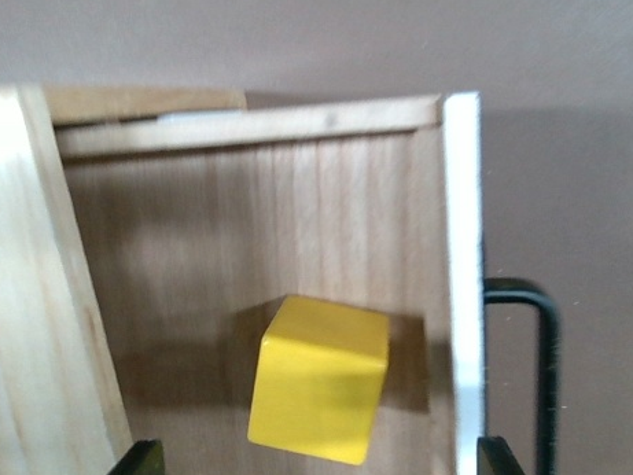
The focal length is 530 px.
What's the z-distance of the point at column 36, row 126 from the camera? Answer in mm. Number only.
163
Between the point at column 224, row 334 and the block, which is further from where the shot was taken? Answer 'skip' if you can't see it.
point at column 224, row 334
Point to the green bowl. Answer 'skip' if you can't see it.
skip
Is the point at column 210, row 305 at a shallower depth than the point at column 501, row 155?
Yes
